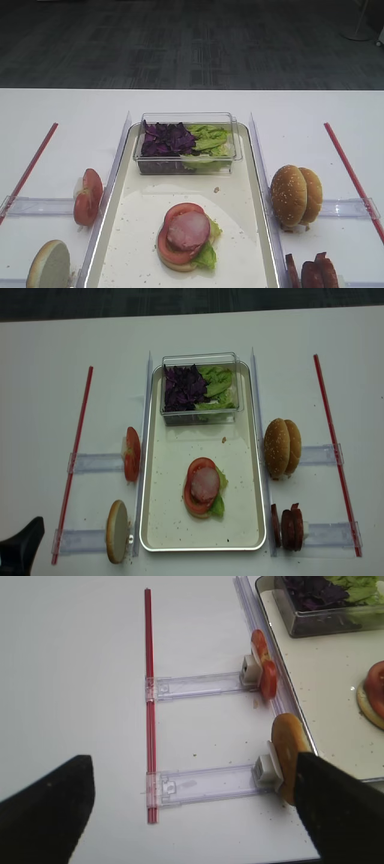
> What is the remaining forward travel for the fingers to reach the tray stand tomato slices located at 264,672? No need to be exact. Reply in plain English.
In the pointing direction, the distance still to close between the jaws and the tray stand tomato slices located at 264,672 is 0.24 metres.
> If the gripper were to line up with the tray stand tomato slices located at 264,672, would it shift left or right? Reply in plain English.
Relative to the end effector, the tray stand tomato slices located at 264,672 falls on the right.
